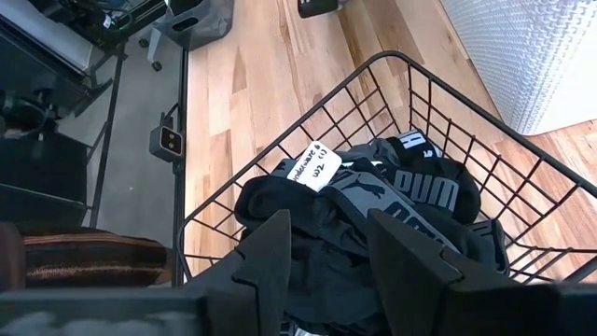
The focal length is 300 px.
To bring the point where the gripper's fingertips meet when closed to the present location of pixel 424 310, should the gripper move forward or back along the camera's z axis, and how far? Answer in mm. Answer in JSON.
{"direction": "back", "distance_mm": 44}

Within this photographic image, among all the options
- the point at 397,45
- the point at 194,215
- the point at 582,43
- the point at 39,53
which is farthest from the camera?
the point at 39,53

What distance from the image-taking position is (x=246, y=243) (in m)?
0.077

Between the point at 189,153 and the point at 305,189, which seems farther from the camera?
the point at 189,153

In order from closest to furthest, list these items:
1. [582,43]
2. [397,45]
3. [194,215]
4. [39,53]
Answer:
[582,43]
[194,215]
[397,45]
[39,53]

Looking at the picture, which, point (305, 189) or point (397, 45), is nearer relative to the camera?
point (305, 189)

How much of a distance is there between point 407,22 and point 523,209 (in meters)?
0.292

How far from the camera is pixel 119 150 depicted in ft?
7.036

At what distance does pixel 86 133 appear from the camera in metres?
2.429

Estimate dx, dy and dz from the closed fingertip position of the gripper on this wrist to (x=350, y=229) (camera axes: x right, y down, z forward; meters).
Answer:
(0.024, 0.027, 0.119)

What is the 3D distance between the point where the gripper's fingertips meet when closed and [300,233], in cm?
12.2

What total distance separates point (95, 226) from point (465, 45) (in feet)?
7.465

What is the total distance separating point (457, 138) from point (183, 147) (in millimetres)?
422

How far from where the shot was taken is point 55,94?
8.208 ft

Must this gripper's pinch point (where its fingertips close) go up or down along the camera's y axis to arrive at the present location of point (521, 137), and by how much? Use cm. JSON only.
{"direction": "up", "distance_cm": 4.0}

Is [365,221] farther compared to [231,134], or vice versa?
[231,134]

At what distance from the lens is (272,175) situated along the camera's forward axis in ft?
0.905

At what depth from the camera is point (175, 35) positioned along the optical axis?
60.5 centimetres

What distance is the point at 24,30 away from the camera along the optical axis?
2.353m

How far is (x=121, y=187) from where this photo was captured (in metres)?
1.980

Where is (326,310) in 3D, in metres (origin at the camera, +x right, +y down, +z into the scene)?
(0.014, 0.096, 0.205)

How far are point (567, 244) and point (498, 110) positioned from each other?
0.145 metres

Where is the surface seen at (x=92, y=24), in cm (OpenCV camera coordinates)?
(-54.3, -36.9, 76.3)

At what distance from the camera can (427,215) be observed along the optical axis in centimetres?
21.8

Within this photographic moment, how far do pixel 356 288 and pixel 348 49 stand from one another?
14.22 inches

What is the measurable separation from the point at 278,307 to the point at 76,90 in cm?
323.4

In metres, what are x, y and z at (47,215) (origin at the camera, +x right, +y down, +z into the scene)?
(-1.518, 0.270, 1.756)
